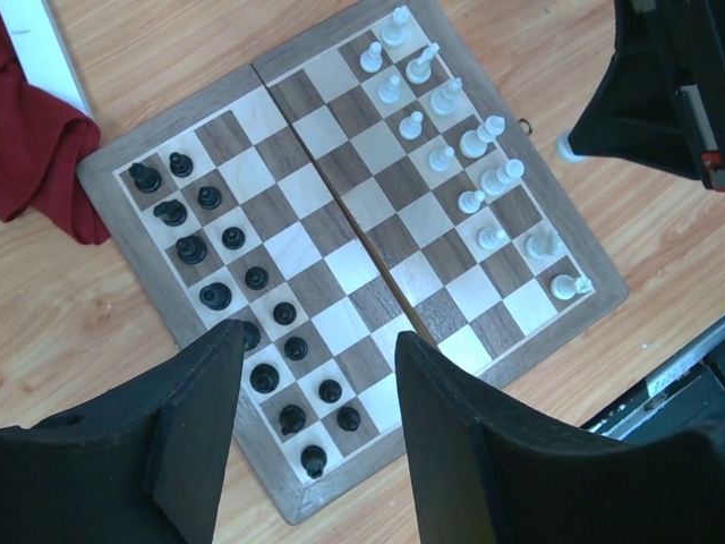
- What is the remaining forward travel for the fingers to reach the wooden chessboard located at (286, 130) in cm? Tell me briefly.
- That'd be 21.6 cm.
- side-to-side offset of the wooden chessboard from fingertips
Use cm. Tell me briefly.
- Close to 2.7 cm left.
